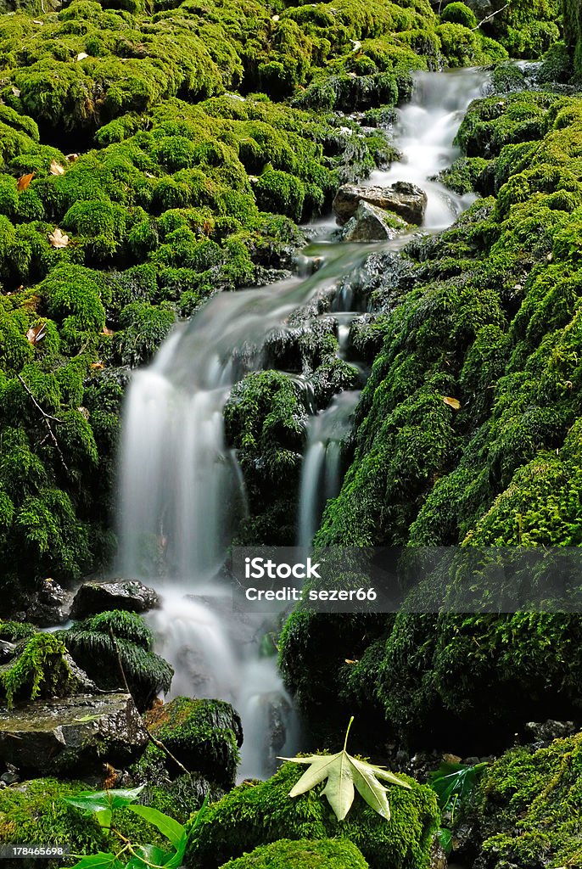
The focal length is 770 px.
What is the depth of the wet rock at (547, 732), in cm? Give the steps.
Edge pixels: (530, 740), (574, 724)
Physical span ≈ 16.9 cm
Span in the image = sqrt((574 - 530)^2 + (740 - 724)^2) = 47 px
Distance = focal length * physical span / span in the image = 770 * 16.9 / 47 = 276.9 cm
